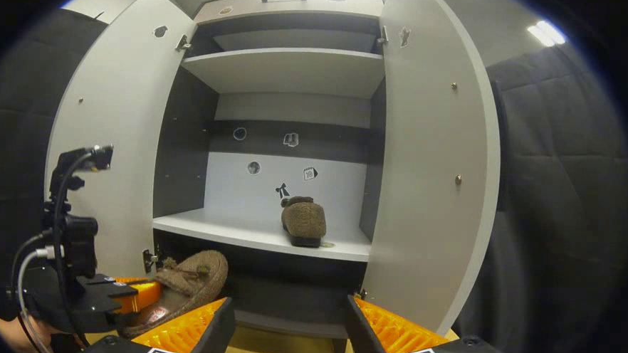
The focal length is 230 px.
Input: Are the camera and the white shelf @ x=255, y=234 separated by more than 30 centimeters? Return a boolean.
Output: true
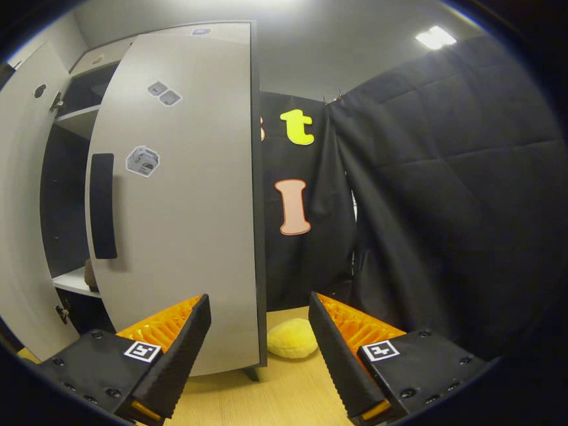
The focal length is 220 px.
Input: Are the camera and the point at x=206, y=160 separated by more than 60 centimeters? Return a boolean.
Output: false
